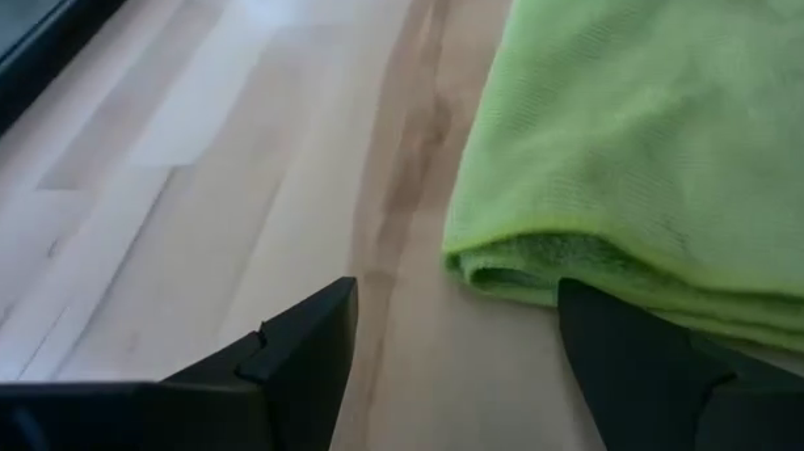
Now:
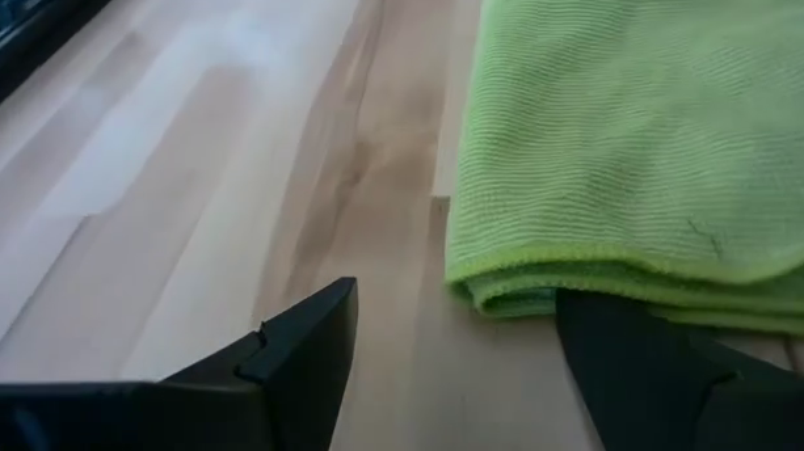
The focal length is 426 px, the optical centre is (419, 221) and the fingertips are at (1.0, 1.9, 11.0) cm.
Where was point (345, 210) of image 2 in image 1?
[430, 168]
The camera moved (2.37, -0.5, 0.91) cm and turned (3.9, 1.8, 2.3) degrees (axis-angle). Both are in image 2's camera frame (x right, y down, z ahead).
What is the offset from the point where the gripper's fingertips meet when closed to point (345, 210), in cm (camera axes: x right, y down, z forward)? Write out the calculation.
Same point in image 1: (430, 168)
Lens distortion: small
Corrected for the turn = (430, 168) rotated by (-3.9, -1.8, -2.3) degrees = (415, 197)
Parallax in x = 415 - 345 = 70 px
Pixels from centre = 415 - 419 = -4 px
Depth = (focal length * move right - pixels from centre * move ahead) / parallax = (426 * 2.37 - (-4) * 0.91) / 70 = (1009.62 - (-3.64)) / 70 = 1013.26 / 70 = 14.5 cm
Right of the camera = (x - centre x) * depth / focal length = (345 - 419) * 14.5 / 426 = -2.5 cm
Down from the camera = (y - centre y) * depth / focal length = (210 - 221) * 14.5 / 426 = -0.4 cm
From the fingertips = (right, down, depth) - fingertips = (-2.5, -0.4, 14.5) - (1.0, 1.9, 11.0) = (-3.5, -2.3, 3.5) cm
If I closed now, would that point be between the fingertips? no
